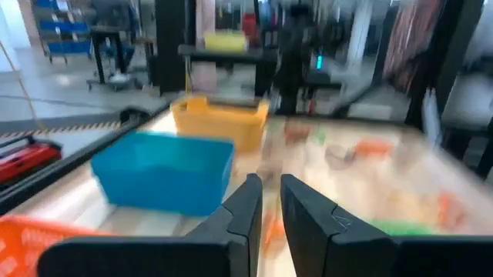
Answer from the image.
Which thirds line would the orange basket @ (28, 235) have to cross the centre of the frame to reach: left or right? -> Right.
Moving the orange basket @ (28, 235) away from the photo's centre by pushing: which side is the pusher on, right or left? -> Right.
